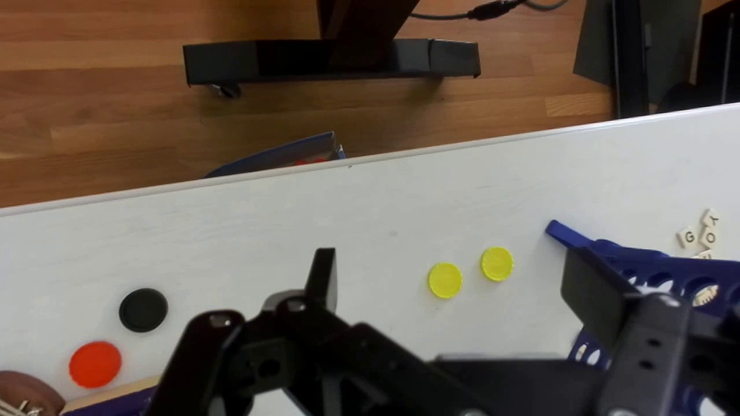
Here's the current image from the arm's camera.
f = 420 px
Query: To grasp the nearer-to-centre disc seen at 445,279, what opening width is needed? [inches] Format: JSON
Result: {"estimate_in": 1.3}
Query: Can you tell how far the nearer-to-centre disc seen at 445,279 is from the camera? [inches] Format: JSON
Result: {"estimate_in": 15.1}
